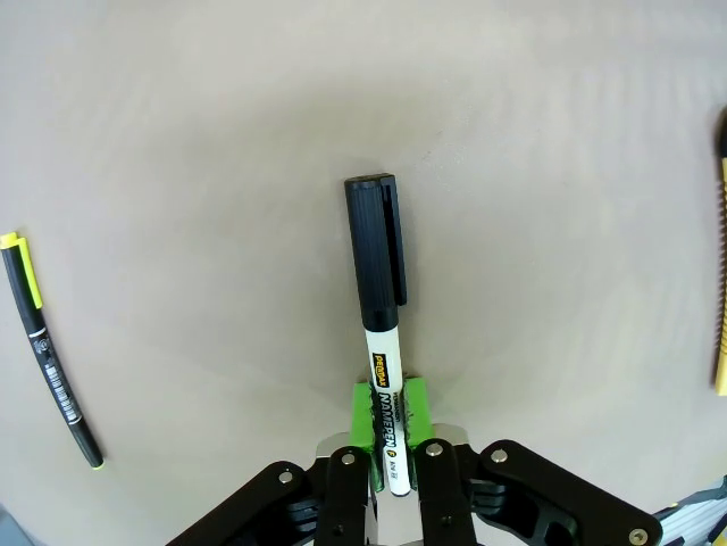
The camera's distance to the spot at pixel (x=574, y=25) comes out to 10.7 cm.
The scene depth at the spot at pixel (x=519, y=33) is 11.0 cm.
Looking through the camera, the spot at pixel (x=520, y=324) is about 14.5 cm away.
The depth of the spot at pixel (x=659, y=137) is 11.8 cm.
